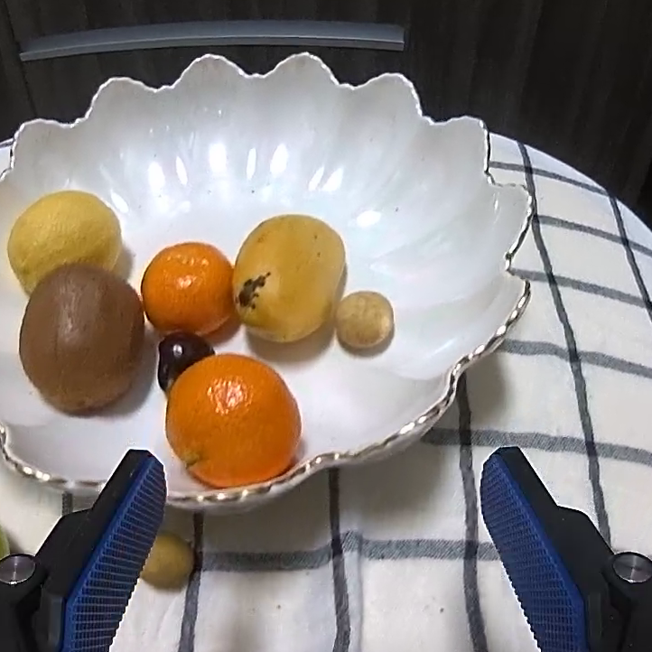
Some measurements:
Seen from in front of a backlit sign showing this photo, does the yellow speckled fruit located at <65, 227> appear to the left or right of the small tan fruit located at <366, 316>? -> left
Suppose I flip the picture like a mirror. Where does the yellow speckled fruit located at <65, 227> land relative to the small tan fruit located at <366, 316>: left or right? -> right
